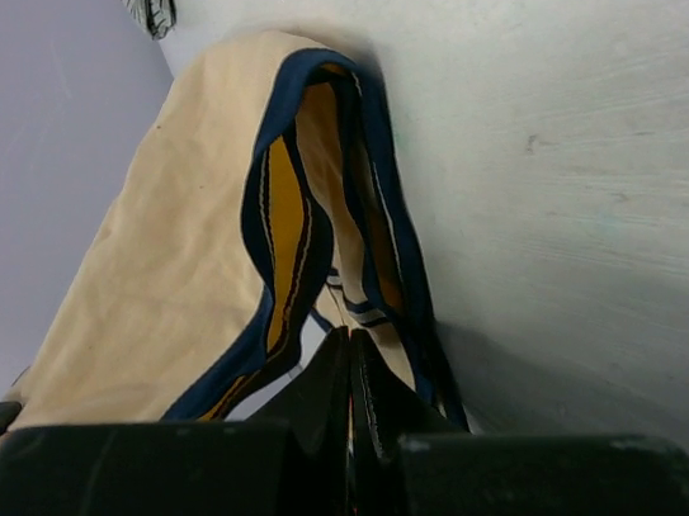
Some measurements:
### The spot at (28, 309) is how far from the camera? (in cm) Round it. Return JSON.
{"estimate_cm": 60}

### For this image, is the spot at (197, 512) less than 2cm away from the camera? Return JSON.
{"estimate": false}

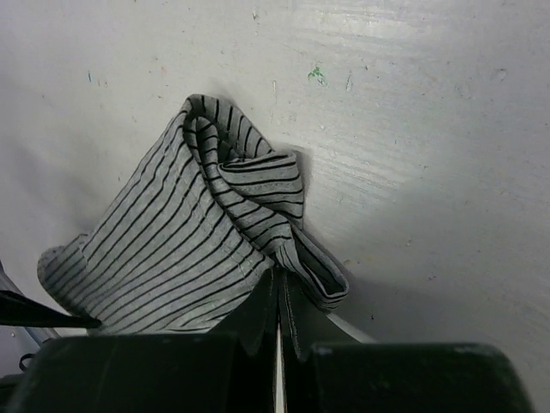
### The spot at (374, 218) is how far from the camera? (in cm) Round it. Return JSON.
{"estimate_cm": 12}

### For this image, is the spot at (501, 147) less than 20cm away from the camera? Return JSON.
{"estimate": true}

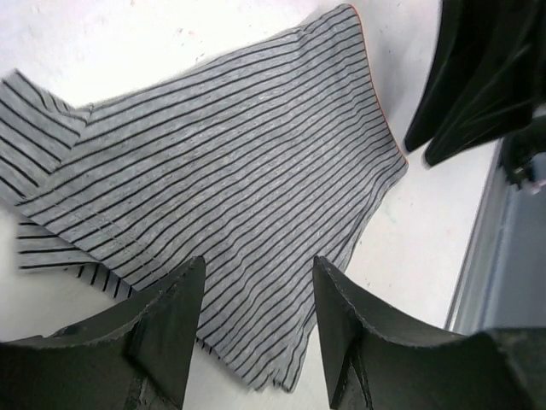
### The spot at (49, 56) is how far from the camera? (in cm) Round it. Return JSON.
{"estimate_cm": 15}

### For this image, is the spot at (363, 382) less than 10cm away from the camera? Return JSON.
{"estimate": true}

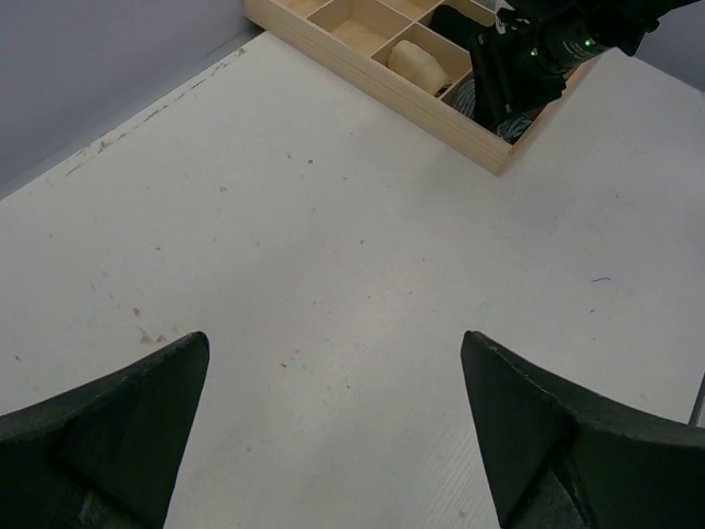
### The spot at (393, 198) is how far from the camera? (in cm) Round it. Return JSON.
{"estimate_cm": 51}

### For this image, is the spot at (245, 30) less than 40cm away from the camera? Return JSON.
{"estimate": false}

